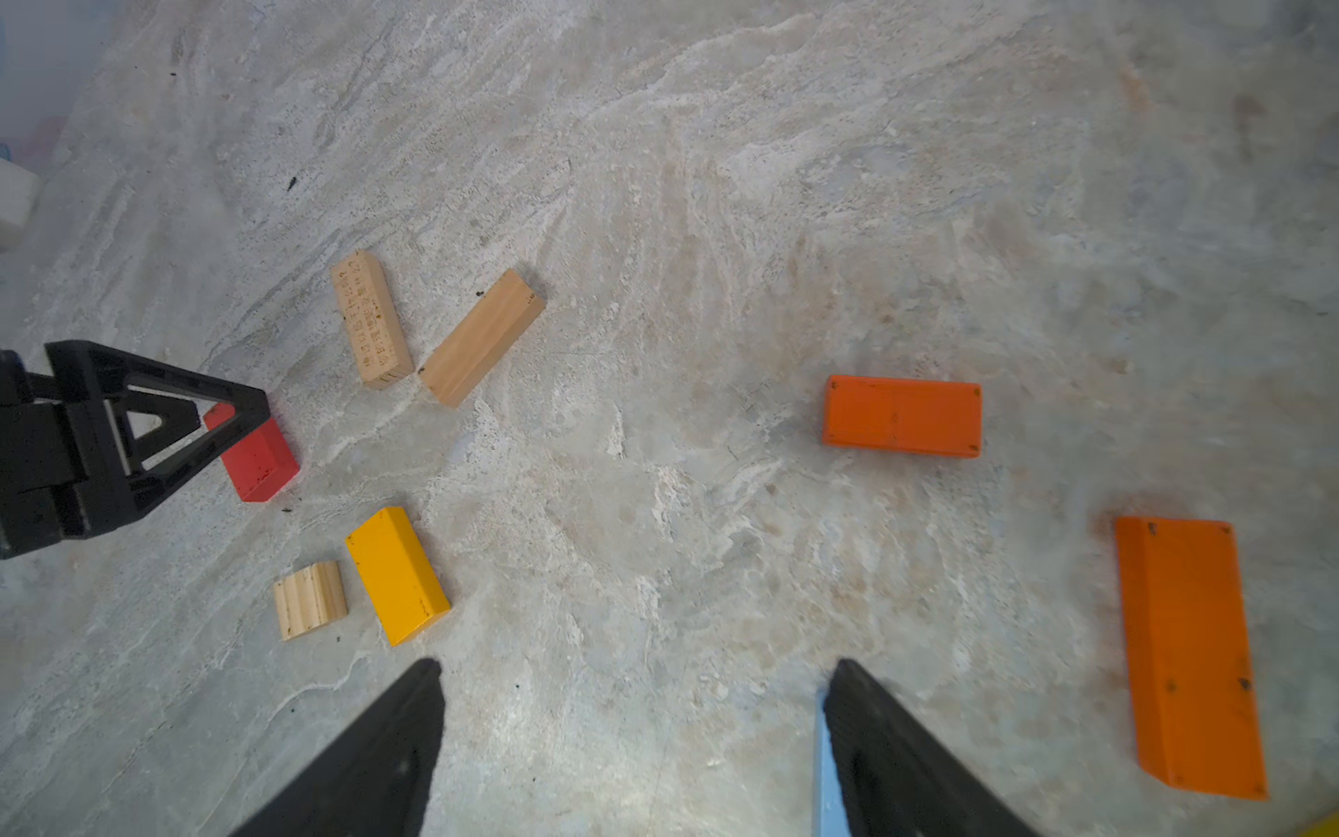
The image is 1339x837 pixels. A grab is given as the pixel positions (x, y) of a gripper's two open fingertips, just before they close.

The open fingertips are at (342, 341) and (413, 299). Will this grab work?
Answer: Yes

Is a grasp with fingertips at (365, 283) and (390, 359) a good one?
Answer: No

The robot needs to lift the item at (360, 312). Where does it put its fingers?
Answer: [[343, 340], [411, 301]]

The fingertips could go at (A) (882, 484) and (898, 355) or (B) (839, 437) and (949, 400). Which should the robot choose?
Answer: A

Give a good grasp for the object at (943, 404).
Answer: [[891, 477], [895, 362]]

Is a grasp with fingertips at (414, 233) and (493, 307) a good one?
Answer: No

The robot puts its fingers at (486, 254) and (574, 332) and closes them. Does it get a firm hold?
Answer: Yes

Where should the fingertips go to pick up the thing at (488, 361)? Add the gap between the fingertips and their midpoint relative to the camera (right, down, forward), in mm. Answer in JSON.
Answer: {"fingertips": [[450, 306], [510, 395]], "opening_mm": 66, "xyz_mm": [-91, -37, 267]}

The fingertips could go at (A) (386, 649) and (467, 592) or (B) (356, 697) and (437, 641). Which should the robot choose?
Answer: A

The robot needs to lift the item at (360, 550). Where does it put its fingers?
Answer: [[365, 602], [443, 541]]

